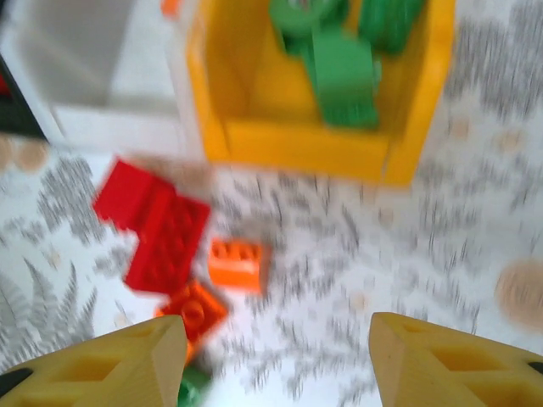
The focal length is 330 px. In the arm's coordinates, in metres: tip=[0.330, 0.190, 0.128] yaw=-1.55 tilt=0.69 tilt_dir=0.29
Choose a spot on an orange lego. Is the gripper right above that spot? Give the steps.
Orange lego: at (238, 263)
Going straight down, the gripper lands at: (317, 301)
Gap right in the picture ≈ -0.041 m
Gap up in the picture ≈ 0.023 m
Picture right, in the arm's axes = (cos(yaw), sin(yaw)) = (cos(-1.55), sin(-1.55)) = (0.021, -1.000)
Picture up, in the arm's axes = (-sin(yaw), cos(yaw)) = (1.000, 0.021)
Move = gap right * picture right + gap up * picture up = -0.041 * (0.021, -1.000) + 0.023 * (1.000, 0.021) = (0.022, 0.041) m
New position = tip + move = (0.330, 0.190) + (0.022, 0.041) = (0.352, 0.231) m
Length of the move = sqrt(0.022^2 + 0.041^2) = 0.047 m
Lined up (within 0.02 m)? 0.047 >= 0.02, so no
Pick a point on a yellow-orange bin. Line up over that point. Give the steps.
Yellow-orange bin: at (240, 69)
Going straight down, the gripper lands at: (317, 301)
Gap right in the picture ≈ -0.039 m
Gap up in the picture ≈ 0.142 m
Picture right, in the arm's axes = (cos(yaw), sin(yaw)) = (cos(-1.55), sin(-1.55)) = (0.021, -1.000)
Picture up, in the arm's axes = (-sin(yaw), cos(yaw)) = (1.000, 0.021)
Move = gap right * picture right + gap up * picture up = -0.039 * (0.021, -1.000) + 0.142 * (1.000, 0.021) = (0.141, 0.042) m
New position = tip + move = (0.330, 0.190) + (0.141, 0.042) = (0.471, 0.232) m
Length of the move = sqrt(0.141^2 + 0.042^2) = 0.147 m
Lined up before moving (within 0.02 m)? 0.147 >= 0.02, so no
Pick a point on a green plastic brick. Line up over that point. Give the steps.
Green plastic brick: at (385, 23)
Going straight down, the gripper lands at: (317, 301)
Gap right in the picture ≈ 0.050 m
Gap up in the picture ≈ 0.157 m
Picture right, in the arm's axes = (cos(yaw), sin(yaw)) = (cos(-1.55), sin(-1.55)) = (0.021, -1.000)
Picture up, in the arm's axes = (-sin(yaw), cos(yaw)) = (1.000, 0.021)
Move = gap right * picture right + gap up * picture up = 0.050 * (0.021, -1.000) + 0.157 * (1.000, 0.021) = (0.158, -0.047) m
New position = tip + move = (0.330, 0.190) + (0.158, -0.047) = (0.488, 0.143) m
Length of the move = sqrt(0.158^2 + (-0.047)^2) = 0.165 m
Lined up before moving (within 0.02 m)? 0.165 >= 0.02, so no
